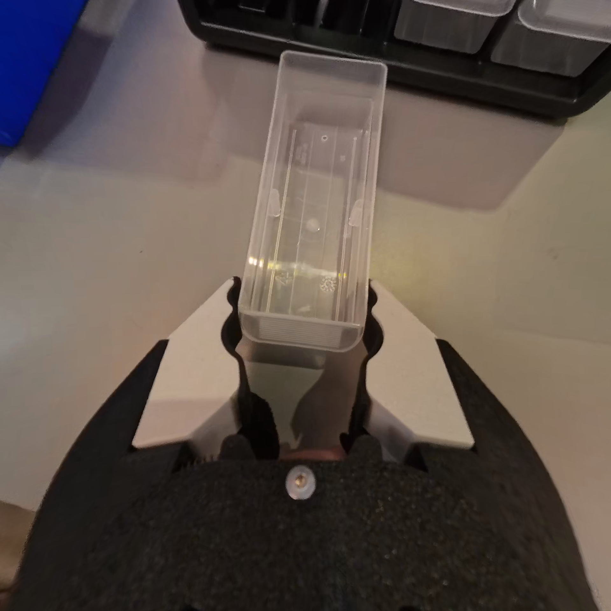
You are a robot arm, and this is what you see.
From the camera, the blue bin at (30, 66) is more distant than the surface at (454, 375) by 8.9 cm.
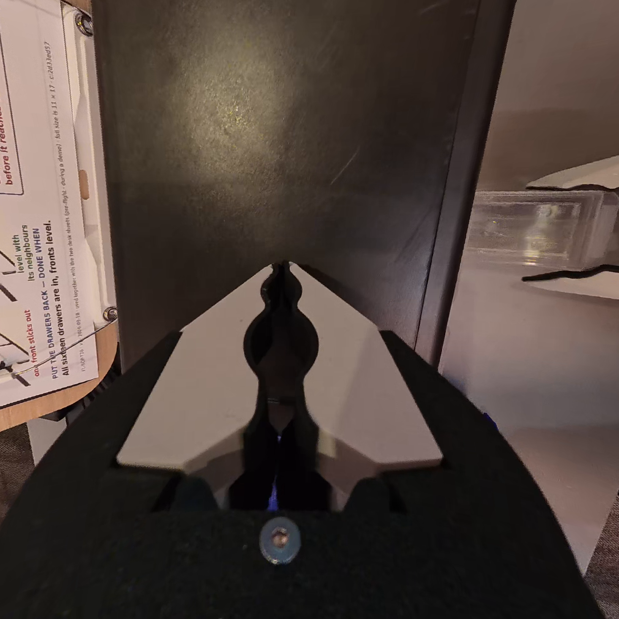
From the camera, the surface at (614, 240) is more distant than the surface at (305, 312) by 23.9 cm.
